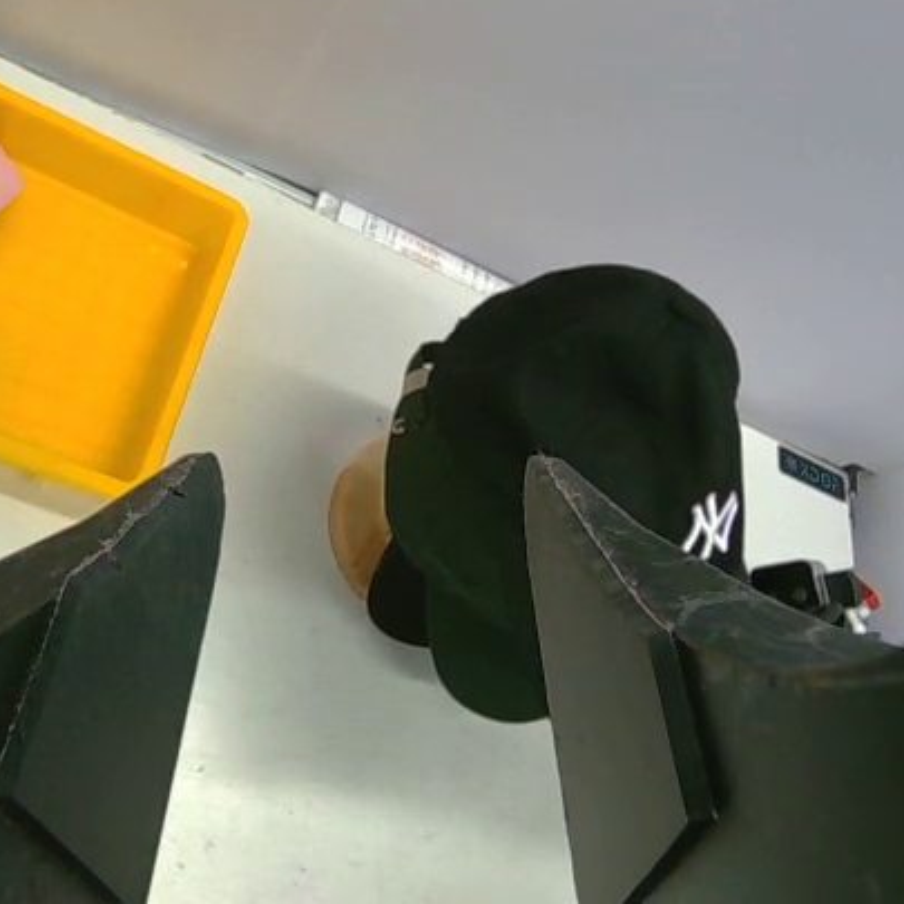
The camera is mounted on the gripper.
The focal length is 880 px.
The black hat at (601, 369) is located 29.0 cm from the end effector's fingertips.
